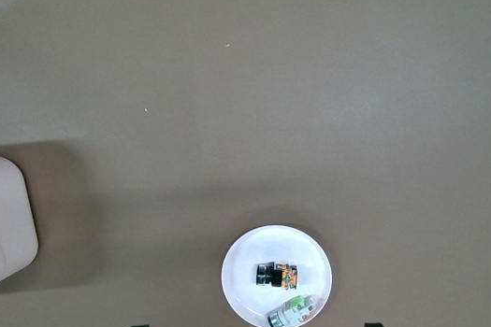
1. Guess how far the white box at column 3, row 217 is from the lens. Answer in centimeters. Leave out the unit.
54.3
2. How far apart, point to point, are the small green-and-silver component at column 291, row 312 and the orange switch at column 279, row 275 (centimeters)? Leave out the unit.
6.5
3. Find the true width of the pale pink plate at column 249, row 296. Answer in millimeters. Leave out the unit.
182
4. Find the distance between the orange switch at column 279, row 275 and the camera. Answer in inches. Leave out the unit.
23.2
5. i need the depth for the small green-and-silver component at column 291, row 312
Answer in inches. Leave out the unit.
23.3
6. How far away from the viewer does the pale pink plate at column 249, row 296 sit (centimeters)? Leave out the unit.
62.2
